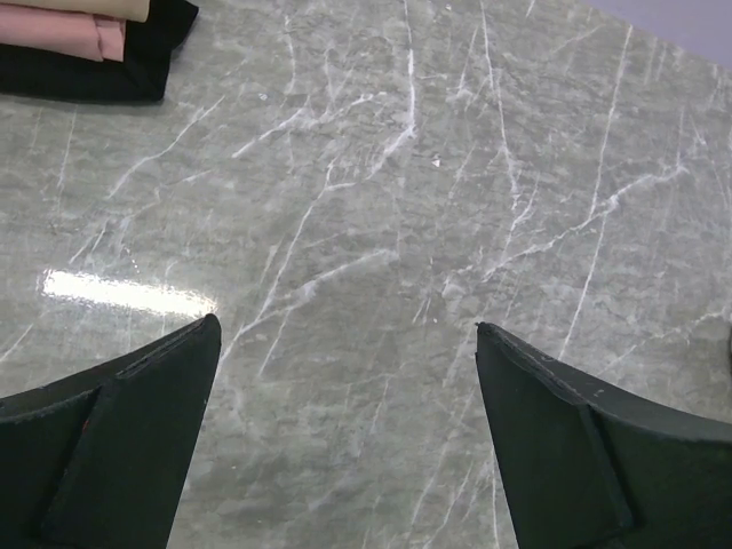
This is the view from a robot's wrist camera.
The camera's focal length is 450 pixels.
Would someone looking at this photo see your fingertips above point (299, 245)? no
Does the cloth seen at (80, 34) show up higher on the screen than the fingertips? yes
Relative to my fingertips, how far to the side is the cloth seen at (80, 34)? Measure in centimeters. 19.3 centimeters left
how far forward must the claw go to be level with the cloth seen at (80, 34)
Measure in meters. 0.239 meters
